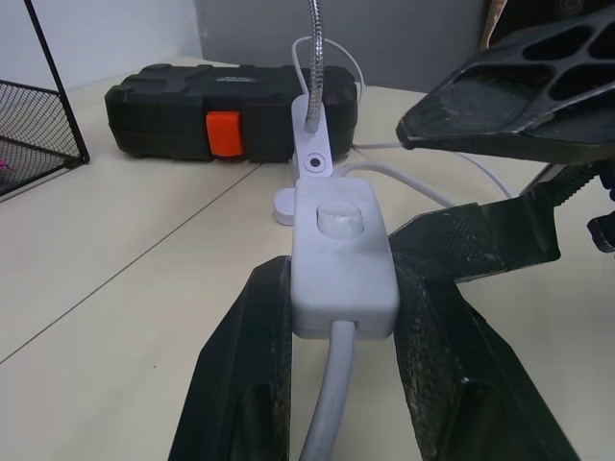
Say the depth of the small white switch at pixel (344,255). 0.086 meters
From the camera, how far is pixel (390,293)? 0.080 meters
I need to know which is nearer the camera, pixel (111,166) or pixel (86,289). Pixel (86,289)
For the log: distance between the small white switch at pixel (344,255) and pixel (437,135)? 0.033 meters
